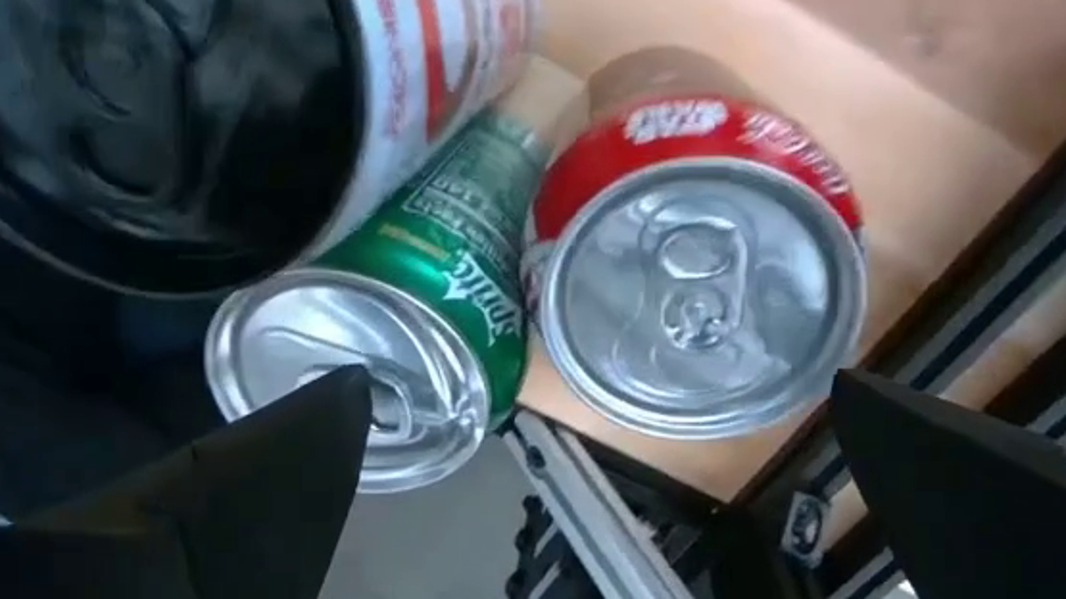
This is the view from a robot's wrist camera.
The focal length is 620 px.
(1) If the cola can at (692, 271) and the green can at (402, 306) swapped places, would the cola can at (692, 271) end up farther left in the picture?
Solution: Yes.
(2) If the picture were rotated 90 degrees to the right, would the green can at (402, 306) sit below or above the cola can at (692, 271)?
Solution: Above.
